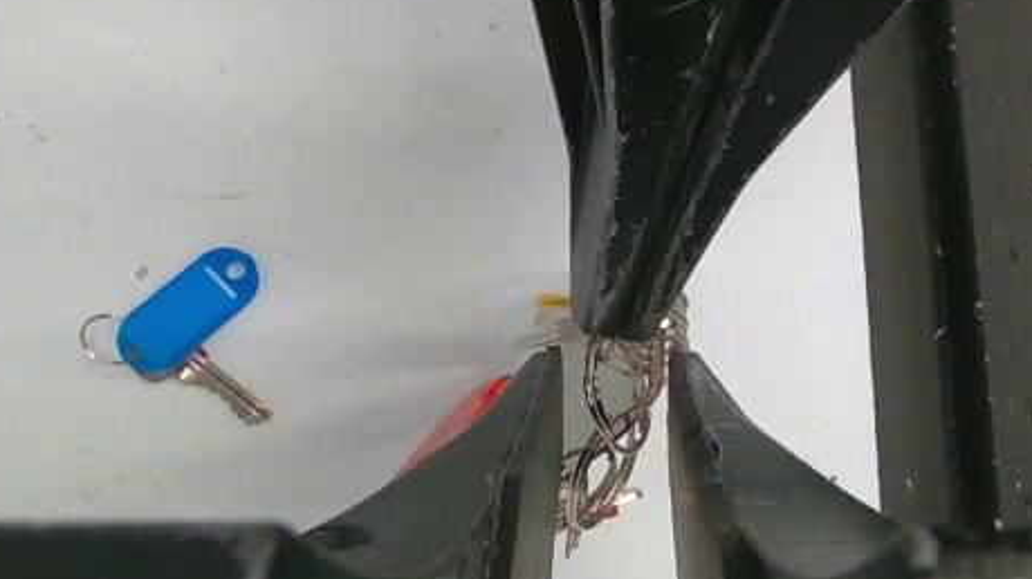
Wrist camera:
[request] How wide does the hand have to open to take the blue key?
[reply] It's about 0.9 inches across.
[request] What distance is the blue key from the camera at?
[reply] It's 11.1 inches away.
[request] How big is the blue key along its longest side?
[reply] About 1.9 inches, I think.
